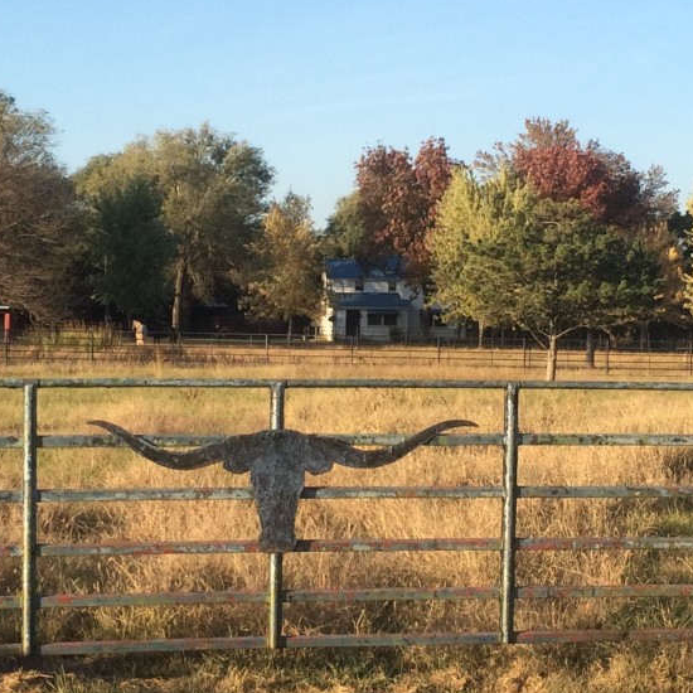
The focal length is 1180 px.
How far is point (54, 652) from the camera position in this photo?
599 centimetres

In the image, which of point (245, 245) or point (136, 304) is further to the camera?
point (245, 245)

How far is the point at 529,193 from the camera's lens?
211 ft

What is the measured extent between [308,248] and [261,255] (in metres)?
3.66

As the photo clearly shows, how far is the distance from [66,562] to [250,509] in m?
1.42

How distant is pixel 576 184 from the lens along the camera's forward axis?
3035 inches

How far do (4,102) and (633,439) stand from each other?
201 ft

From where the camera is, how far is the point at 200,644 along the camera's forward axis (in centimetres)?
602

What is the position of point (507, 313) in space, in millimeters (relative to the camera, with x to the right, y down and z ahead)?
(6066, -1264, 44352)

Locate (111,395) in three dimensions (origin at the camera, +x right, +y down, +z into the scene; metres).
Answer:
(-5.10, 1.05, 25.60)

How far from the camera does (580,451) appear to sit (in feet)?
45.6

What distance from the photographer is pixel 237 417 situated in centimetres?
2205

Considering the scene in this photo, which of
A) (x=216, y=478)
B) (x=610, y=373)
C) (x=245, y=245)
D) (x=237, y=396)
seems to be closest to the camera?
(x=216, y=478)

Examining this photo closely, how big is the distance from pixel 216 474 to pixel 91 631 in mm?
5778

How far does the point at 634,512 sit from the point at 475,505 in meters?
2.14

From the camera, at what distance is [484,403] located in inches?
983

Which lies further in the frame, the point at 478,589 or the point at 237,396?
the point at 237,396

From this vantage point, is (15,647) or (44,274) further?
(44,274)

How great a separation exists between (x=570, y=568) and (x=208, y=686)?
9.49 ft

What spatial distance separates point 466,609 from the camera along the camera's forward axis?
7.32 meters

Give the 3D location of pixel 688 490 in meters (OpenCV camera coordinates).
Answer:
(1.89, 0.80, 6.51)

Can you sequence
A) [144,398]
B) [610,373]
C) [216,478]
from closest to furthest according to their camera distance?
[216,478] < [144,398] < [610,373]

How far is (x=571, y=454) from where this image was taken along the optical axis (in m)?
13.8
